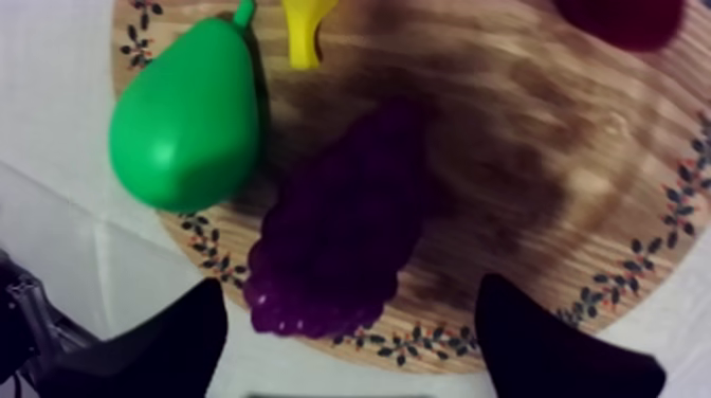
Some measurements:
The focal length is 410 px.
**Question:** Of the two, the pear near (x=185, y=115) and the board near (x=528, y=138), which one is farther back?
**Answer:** The board.

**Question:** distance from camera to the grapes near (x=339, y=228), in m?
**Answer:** ~0.145 m.

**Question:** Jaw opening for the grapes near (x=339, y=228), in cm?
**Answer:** ~5.7 cm.

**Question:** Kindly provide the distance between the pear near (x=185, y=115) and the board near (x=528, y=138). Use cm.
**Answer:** ~13.5 cm.

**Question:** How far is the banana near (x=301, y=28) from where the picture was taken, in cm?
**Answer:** ~14.9 cm.

